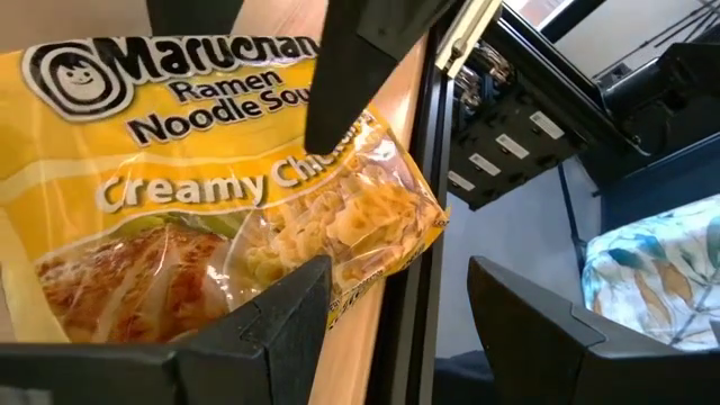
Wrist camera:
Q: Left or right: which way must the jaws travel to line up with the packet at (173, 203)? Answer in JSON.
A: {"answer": "left"}
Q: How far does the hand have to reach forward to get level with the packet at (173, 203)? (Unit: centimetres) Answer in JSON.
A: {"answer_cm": 0.8}
